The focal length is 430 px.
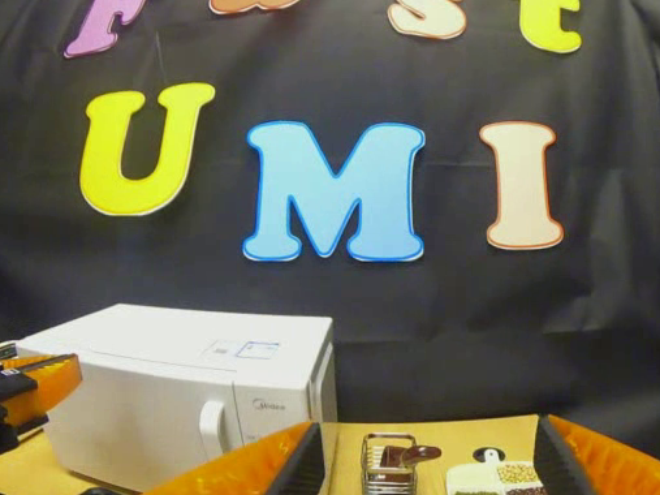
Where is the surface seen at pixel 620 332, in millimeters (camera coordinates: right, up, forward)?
(588, -204, 689)

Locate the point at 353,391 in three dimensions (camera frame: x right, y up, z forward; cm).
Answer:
(3.5, -31.5, 76.5)

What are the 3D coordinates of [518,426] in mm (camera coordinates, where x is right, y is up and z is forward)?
(345, -397, 674)

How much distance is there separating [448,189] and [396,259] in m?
0.18

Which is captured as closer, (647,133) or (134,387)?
(134,387)

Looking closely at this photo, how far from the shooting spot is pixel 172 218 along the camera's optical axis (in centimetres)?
80.0

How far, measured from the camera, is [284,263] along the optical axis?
0.79m

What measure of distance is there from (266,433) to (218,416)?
2.20 inches

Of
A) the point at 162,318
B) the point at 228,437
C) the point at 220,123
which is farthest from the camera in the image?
the point at 220,123

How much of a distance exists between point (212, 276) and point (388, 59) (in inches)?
24.04

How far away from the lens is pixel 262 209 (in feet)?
2.60

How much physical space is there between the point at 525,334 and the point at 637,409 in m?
0.33

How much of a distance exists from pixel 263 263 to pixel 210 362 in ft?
1.17

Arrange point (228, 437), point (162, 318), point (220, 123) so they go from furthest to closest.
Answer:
point (220, 123) > point (162, 318) > point (228, 437)

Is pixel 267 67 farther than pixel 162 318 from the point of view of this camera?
Yes

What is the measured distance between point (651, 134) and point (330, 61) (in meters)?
0.72

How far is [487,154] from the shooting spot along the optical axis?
0.76m

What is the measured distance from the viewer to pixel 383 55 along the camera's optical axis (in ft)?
2.59

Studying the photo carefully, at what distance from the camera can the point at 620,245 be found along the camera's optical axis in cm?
69.9

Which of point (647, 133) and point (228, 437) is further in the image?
point (647, 133)

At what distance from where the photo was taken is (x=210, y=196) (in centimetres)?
79.7

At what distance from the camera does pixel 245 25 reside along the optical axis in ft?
2.65

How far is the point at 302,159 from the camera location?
31.13 inches
